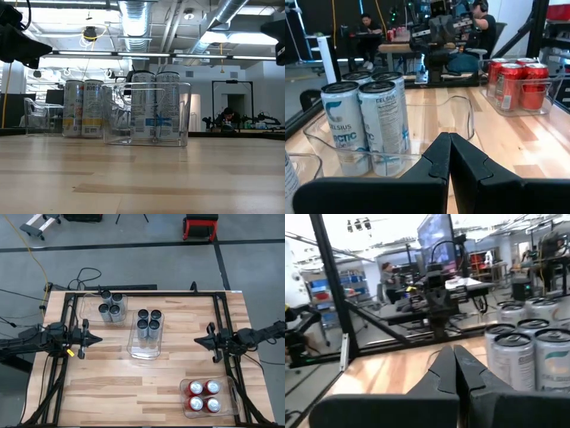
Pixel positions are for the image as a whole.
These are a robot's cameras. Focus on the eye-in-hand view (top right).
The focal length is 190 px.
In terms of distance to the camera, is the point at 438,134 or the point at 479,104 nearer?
the point at 438,134

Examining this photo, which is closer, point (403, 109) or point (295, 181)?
point (295, 181)

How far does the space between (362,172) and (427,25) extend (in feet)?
1.402

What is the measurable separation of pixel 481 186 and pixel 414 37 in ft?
1.842

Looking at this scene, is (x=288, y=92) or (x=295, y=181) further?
(x=288, y=92)

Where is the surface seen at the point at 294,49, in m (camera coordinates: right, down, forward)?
(-2.832, -1.236, 4.139)

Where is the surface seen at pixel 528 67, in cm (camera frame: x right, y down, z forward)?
(26.4, -10.4, 49.7)

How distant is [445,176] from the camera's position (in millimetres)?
60

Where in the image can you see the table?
(400, 48)

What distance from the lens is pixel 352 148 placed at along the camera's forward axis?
320mm

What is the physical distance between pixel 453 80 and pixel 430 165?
26.10 inches

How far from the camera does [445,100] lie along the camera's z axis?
576mm

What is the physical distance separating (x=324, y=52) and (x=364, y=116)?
2462mm

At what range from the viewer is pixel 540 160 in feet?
1.098

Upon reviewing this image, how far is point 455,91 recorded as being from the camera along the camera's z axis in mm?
639

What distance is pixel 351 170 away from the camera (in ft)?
1.100

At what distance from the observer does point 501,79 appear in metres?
0.522

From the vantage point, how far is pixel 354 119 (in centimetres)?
30.1
